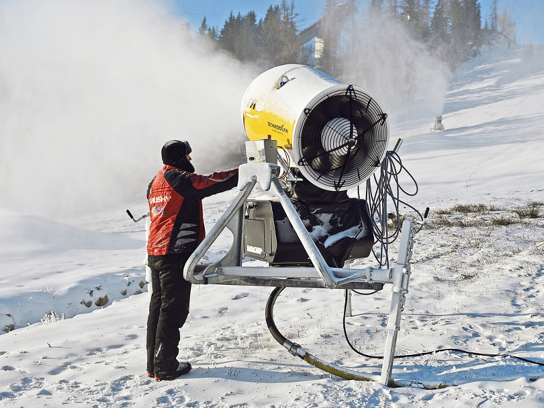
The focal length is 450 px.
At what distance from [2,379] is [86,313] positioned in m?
2.62

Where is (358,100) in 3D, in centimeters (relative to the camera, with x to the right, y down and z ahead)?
(66, -79, 343)

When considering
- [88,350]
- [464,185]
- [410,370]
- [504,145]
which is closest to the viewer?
[410,370]

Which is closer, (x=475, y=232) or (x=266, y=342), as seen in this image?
(x=266, y=342)

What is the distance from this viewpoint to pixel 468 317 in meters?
4.60

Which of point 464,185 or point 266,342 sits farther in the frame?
point 464,185

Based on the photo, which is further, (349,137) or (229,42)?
(229,42)

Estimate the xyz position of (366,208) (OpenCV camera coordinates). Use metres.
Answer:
(0.79, 0.04, 3.75)

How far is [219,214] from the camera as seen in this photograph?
14.2m

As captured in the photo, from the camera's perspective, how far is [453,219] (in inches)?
405

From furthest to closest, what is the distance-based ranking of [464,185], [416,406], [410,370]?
1. [464,185]
2. [410,370]
3. [416,406]

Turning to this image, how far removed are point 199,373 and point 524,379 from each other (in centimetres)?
229

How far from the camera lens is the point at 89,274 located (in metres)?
7.30

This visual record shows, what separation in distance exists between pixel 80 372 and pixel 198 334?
1.18 m

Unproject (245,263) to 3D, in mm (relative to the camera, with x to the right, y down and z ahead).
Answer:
(-466, 1029, 7748)

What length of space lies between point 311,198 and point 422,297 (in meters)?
2.56

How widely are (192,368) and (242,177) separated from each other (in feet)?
5.31

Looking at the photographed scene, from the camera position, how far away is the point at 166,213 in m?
3.40

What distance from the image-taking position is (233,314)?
5096 millimetres

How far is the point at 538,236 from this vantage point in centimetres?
805

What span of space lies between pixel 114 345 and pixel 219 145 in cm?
3051

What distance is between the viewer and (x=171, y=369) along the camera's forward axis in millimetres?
3319

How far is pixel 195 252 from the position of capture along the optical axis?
118 inches
